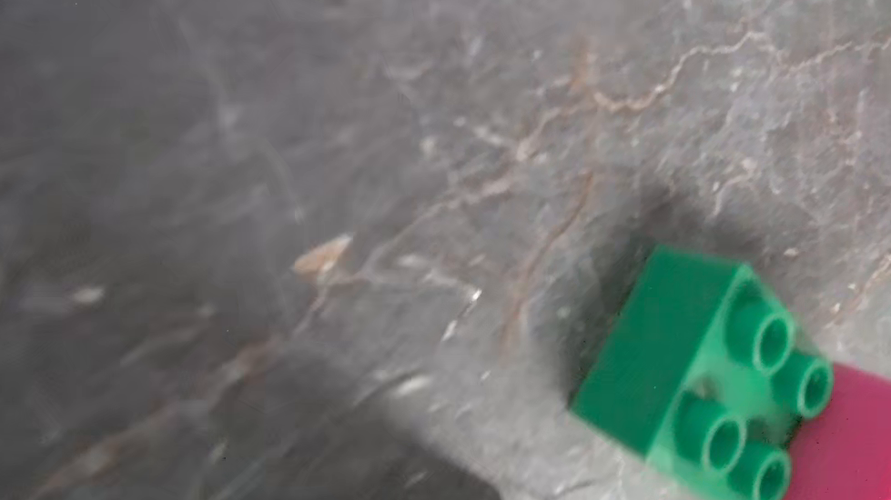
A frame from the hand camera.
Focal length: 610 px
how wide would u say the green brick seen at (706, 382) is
around 1.4 in
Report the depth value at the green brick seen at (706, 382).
around 3.6 in
